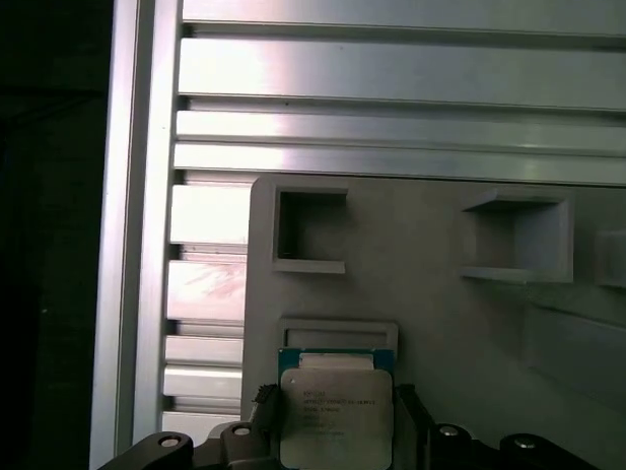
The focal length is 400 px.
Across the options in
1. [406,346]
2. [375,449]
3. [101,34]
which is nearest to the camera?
[375,449]

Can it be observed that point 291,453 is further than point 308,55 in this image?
No

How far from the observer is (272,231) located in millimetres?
167

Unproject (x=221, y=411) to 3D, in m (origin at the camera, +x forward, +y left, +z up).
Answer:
(0.208, 0.048, -0.093)

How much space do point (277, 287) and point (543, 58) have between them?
18.5 cm

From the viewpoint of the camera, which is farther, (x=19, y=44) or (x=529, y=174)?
(x=19, y=44)

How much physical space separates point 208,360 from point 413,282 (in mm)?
114

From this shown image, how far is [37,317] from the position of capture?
3.440 ft

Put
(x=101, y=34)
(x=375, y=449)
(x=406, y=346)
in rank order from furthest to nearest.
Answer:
(x=101, y=34) → (x=406, y=346) → (x=375, y=449)

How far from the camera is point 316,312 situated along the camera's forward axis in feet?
0.665

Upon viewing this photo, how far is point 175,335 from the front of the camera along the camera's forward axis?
21.2 centimetres

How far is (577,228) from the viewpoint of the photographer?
203mm

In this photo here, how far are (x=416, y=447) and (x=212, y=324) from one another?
0.130m

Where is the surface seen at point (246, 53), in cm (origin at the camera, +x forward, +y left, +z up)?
(21.6, 3.6, 9.7)

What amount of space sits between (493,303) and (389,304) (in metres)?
0.053

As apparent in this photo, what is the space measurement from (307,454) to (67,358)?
1.125 m

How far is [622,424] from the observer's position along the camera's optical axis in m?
0.199

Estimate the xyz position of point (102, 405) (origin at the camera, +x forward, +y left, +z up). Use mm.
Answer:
(208, 111, -90)

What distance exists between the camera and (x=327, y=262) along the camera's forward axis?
16.5cm

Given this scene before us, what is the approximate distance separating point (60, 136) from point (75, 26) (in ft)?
0.975

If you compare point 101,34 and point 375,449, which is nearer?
point 375,449

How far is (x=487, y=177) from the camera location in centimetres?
21.1

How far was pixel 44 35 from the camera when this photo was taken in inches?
42.45
